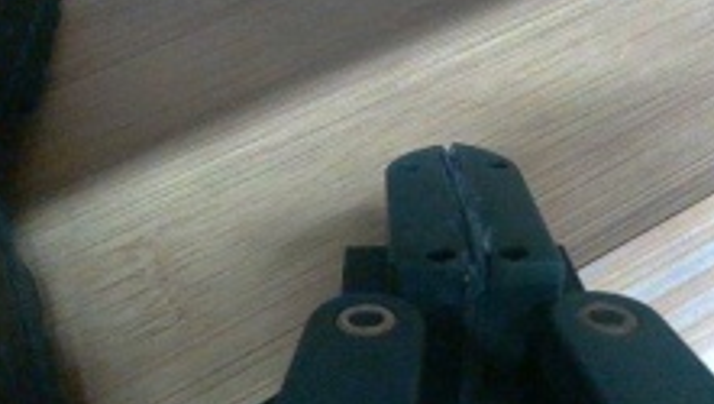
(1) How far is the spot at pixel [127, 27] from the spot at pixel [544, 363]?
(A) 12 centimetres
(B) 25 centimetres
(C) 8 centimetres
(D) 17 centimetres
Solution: A
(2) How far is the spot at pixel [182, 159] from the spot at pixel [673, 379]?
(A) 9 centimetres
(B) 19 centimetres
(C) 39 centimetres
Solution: A
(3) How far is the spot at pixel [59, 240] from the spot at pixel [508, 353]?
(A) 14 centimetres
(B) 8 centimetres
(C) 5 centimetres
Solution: B
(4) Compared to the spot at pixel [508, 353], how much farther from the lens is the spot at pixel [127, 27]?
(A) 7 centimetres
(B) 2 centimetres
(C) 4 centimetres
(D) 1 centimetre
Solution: A
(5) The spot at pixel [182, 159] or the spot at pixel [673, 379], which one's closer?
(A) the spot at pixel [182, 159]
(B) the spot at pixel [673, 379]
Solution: B
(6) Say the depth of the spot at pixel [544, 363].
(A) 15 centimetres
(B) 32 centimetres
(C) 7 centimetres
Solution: C
